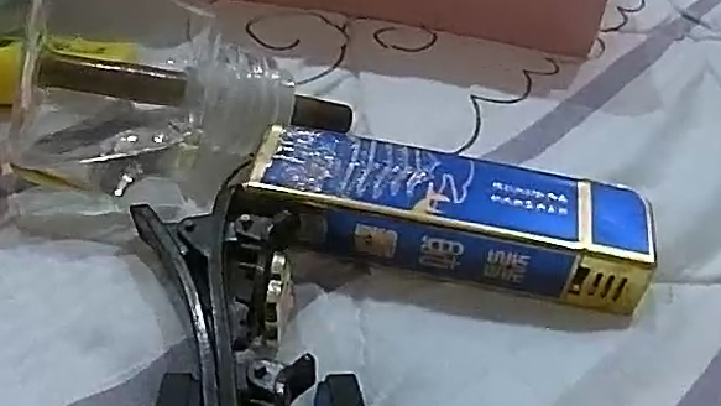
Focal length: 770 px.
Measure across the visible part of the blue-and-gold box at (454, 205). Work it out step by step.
True size: about 2.3 cm
Opposite edges: (440, 275), (464, 156)
Size in the image = sqrt((464 - 440)^2 + (275 - 156)^2) = 121 px
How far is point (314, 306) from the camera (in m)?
0.14
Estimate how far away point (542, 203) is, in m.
0.14
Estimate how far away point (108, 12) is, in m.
0.16
